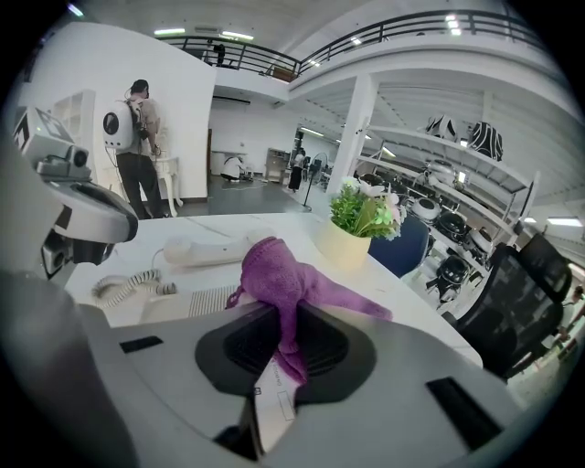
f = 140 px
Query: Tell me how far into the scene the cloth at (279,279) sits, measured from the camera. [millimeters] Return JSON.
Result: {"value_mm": 100}
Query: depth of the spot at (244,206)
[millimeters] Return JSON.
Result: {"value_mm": 2461}
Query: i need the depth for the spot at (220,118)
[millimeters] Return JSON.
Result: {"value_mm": 3242}
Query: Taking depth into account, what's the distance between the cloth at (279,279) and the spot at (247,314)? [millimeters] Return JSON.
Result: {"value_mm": 34}
